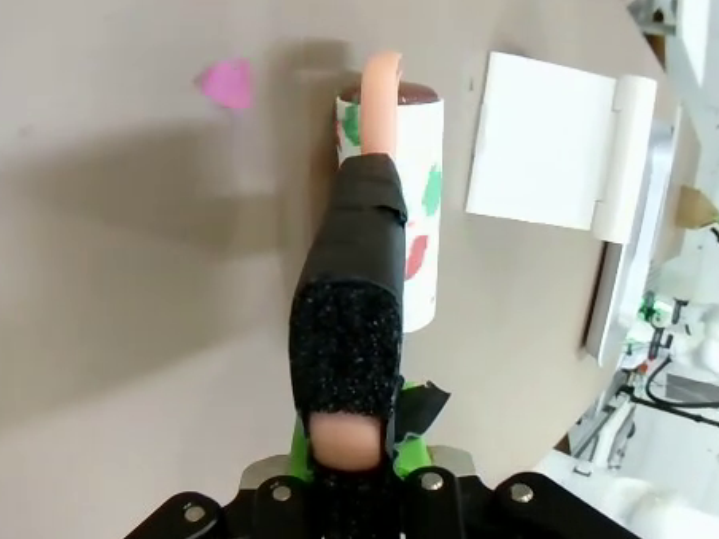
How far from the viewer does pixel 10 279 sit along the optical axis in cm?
14.4

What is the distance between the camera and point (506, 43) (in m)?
0.347

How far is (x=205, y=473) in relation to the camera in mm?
227

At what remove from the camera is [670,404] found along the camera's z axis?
2253 mm

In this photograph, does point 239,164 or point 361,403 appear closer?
point 361,403

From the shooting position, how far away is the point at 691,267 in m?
3.340

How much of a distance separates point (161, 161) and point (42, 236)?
4.7cm

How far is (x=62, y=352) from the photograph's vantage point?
0.534 feet

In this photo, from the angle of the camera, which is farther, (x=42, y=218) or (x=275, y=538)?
(x=42, y=218)

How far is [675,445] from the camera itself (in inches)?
141.75

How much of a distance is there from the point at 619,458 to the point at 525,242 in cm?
278.1

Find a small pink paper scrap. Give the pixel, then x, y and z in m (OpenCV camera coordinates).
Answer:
[225,81], at (-0.047, -0.065, 0.189)

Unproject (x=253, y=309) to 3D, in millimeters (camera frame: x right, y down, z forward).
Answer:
(-43, 16, 227)

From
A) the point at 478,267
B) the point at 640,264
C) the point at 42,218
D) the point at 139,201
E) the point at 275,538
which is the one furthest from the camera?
the point at 640,264

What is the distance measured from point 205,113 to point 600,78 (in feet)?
0.861

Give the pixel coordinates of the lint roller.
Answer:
[423, 248]

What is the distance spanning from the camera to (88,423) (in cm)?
17.5

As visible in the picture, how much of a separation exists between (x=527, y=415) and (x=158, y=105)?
0.543 metres

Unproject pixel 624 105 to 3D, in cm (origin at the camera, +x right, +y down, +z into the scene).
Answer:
(16.6, -10.4, 32.5)
